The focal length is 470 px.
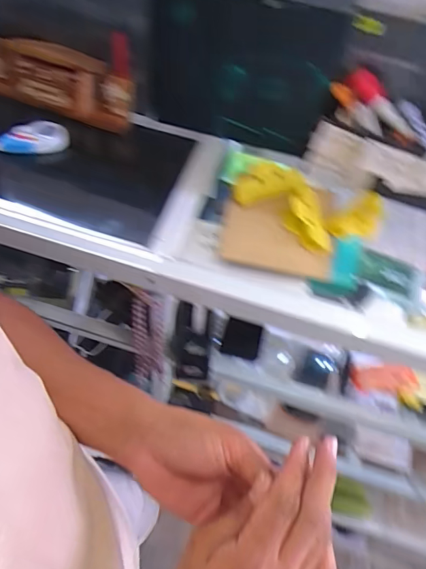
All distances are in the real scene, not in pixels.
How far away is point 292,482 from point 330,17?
47.7 centimetres

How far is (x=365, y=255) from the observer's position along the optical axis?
91.1 cm

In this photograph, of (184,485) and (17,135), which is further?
(17,135)

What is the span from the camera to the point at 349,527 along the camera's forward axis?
1.12m

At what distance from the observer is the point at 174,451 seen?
34.2 cm

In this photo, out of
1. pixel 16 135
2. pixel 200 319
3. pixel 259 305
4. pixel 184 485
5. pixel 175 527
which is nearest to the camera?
pixel 184 485

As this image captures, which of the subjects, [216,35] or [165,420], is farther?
[216,35]

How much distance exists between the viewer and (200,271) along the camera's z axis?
542 millimetres

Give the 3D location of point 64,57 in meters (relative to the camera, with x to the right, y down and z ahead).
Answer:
(-0.193, -0.295, 0.606)

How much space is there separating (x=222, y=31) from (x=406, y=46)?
0.688 feet

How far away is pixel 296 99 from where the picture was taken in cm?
59.0

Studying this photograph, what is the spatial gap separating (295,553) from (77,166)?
705mm

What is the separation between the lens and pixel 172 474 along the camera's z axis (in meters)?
0.35

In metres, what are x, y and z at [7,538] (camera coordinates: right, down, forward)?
(-0.106, 0.131, 0.234)

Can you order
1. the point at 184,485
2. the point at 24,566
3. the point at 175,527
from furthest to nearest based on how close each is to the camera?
the point at 175,527 > the point at 184,485 > the point at 24,566

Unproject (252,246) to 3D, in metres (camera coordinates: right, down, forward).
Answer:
(0.048, -0.047, 0.573)

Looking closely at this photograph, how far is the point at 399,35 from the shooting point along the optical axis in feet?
1.74

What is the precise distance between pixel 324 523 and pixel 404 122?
0.46 meters

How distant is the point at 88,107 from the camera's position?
2.089 ft

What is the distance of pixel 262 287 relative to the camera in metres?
0.54

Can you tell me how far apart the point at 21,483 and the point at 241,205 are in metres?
0.43

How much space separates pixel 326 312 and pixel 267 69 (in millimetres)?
299
